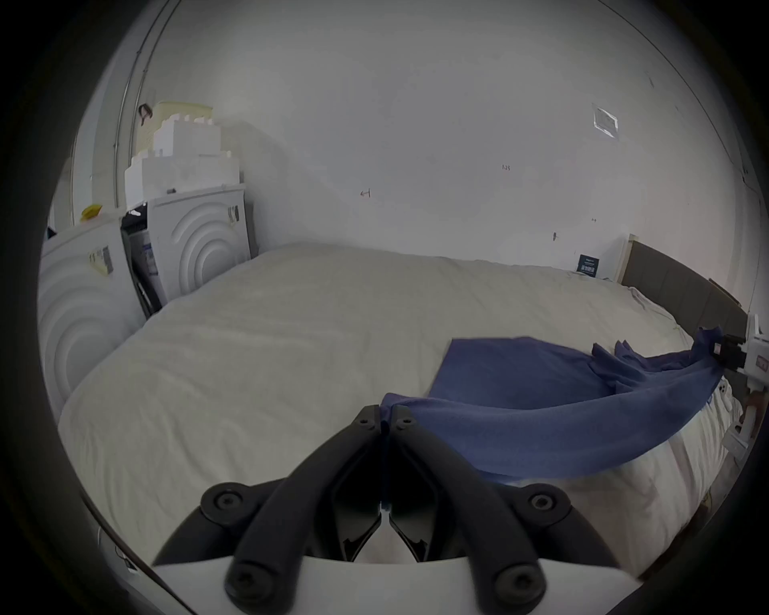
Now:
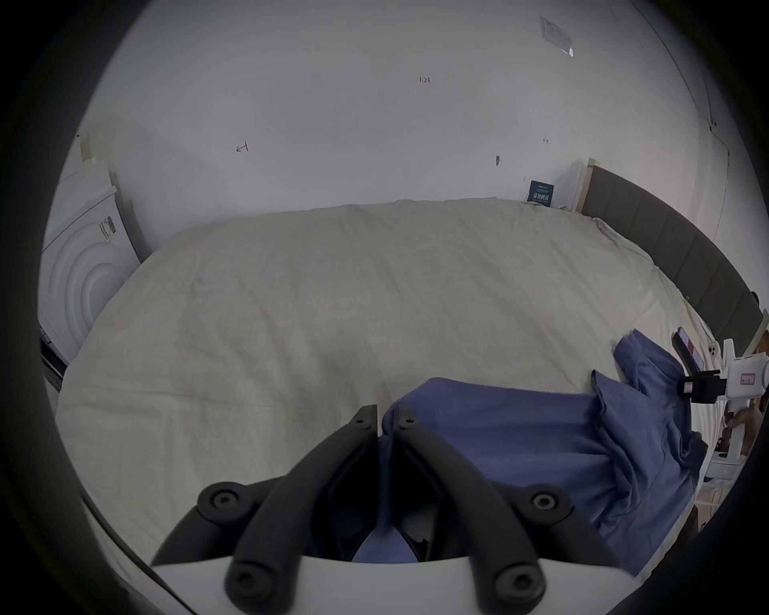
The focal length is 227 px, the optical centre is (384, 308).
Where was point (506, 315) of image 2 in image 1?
[549, 332]
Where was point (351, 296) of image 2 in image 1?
[458, 308]
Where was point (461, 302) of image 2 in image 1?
[523, 321]
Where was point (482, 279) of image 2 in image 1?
[536, 313]
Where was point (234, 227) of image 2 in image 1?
[352, 252]
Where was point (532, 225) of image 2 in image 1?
[576, 288]
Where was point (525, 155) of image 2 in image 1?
[576, 233]
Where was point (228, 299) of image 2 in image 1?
[371, 293]
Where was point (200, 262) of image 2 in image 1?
[332, 267]
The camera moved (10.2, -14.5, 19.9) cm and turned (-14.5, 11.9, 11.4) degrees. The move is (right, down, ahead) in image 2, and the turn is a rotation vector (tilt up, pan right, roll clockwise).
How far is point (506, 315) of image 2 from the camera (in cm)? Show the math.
Same point in image 1: (549, 332)
Lens distortion: too large to triangulate
Depth by eye ≈ 31.9 cm
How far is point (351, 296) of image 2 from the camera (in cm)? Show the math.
Same point in image 1: (458, 308)
Lens distortion: small
Corrected for the turn = (458, 308) rotated by (14.5, -11.9, -11.4) degrees = (403, 241)
Disparity in y = 241 − 296 = -55 px
Pixels from centre = 241 − 308 = -67 px
Depth = (focal length × move down − pixels from centre × move ahead) / disparity = (227 × (-14.5) − (-67) × 19.9) / (-55) = (-3291.5 − (-1333.3)) / (-55) = -1958.2 / (-55) = 35.6 cm
